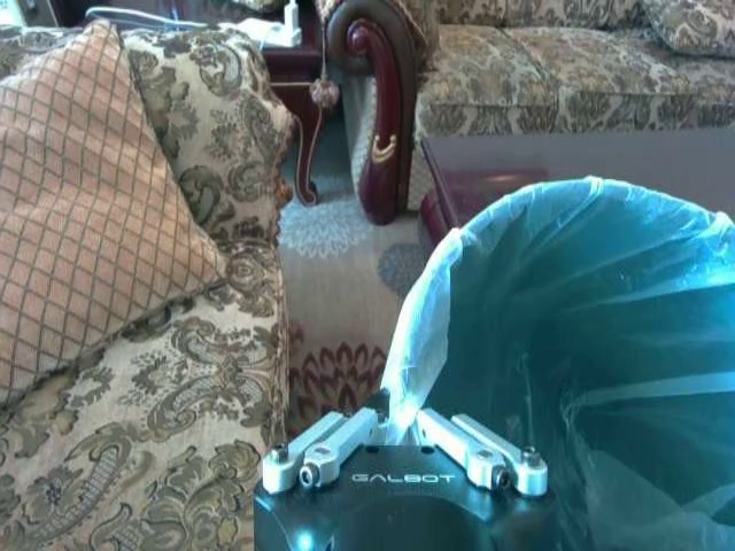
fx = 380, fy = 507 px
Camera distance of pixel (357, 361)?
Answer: 113.3 cm
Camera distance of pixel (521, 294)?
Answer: 22.9 cm
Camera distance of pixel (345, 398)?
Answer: 106.4 cm
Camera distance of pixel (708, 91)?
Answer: 138.2 cm
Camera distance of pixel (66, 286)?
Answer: 54.1 cm
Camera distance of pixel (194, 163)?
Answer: 72.2 cm
